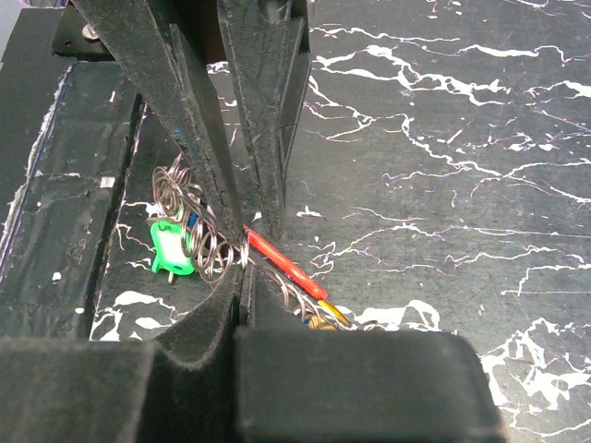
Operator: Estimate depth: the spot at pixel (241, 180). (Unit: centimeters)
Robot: 28.4 cm.
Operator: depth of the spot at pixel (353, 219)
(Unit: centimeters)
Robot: 27.7 cm.
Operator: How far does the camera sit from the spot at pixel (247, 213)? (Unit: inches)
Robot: 10.8 in.
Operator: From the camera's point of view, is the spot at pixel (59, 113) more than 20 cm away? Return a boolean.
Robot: True
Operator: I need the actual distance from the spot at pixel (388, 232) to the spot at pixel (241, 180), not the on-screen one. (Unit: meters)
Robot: 0.108 m.
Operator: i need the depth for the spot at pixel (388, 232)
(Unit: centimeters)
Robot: 27.5 cm.
